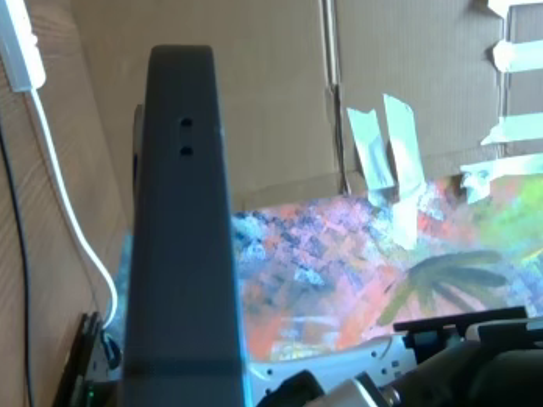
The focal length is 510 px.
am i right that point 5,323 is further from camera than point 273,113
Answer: no
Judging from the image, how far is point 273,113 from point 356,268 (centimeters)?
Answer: Estimated: 40.4 cm.
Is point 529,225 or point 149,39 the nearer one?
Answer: It's point 149,39.
